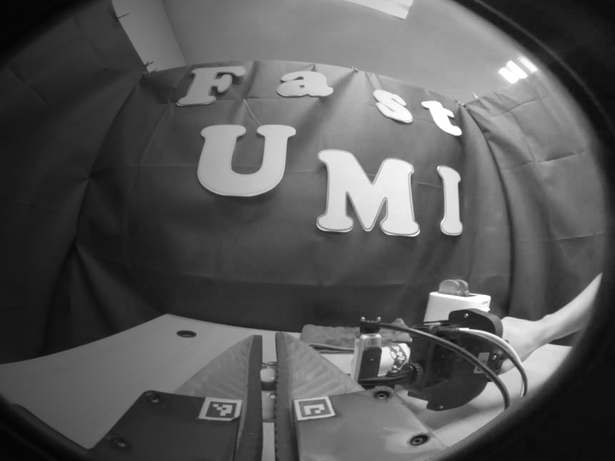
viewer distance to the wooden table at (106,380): 7 in
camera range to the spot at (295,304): 27 in
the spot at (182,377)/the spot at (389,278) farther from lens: The spot at (389,278)
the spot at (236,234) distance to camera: 28 in
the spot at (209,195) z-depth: 28 in
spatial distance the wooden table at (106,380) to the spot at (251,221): 26 in
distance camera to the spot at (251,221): 28 in
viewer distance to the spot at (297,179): 30 in
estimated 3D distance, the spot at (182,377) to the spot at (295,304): 17 in
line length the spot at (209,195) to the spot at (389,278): 27 in
